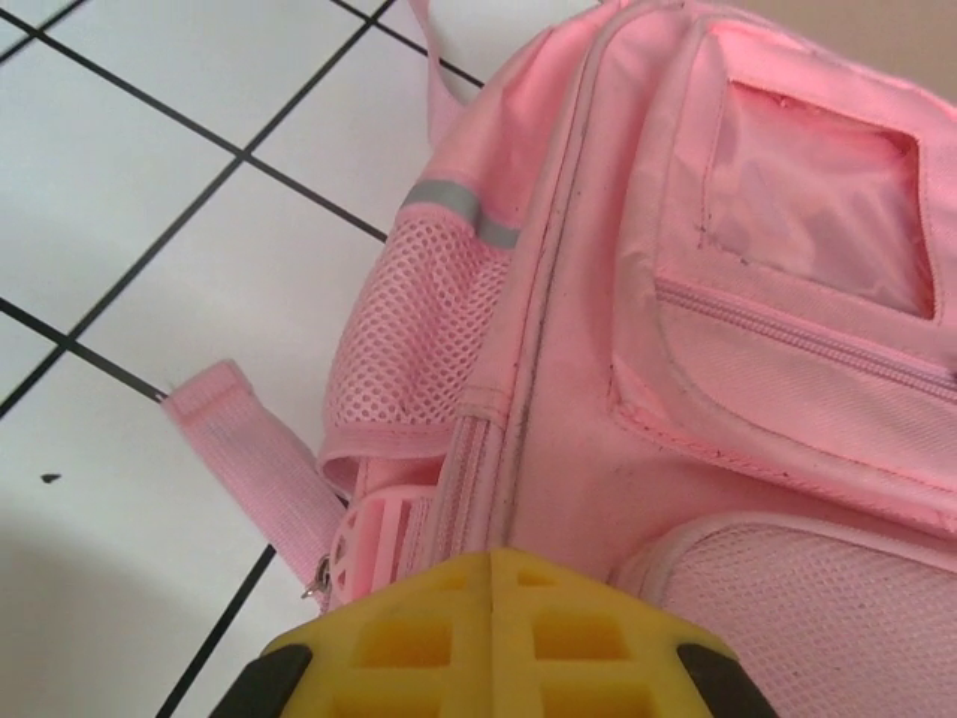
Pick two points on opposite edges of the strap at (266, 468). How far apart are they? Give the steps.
Actual span ≈ 2.9 cm
Opposite edges: (231, 497), (300, 441)
Span in the image = √((300 - 231)² + (497 - 441)²) = 89 px
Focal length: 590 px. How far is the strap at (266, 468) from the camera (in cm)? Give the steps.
Depth = focal length · actual span / span in the image = 590 · 2.9 / 89 = 19.2 cm
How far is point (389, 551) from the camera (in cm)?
14.7
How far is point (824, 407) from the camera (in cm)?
13.1
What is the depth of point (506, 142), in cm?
19.8
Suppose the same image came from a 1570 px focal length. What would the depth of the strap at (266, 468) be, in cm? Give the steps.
Depth = focal length · actual span / span in the image = 1570 · 2.9 / 89 = 51.2 cm
